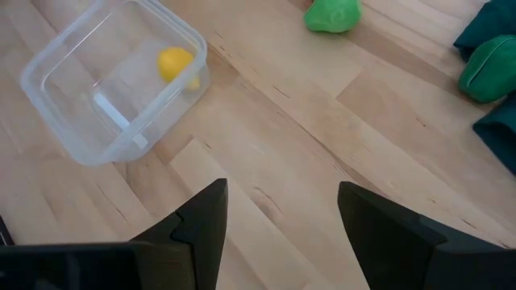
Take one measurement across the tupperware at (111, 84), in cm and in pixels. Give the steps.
Physical size ≈ 16.7 cm
Edges: (56, 135), (181, 21)
Size in the image = √((181 − 56)² + (135 − 21)²) = 169 px
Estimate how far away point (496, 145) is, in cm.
23.6
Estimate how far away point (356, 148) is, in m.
0.264
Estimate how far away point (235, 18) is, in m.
0.341
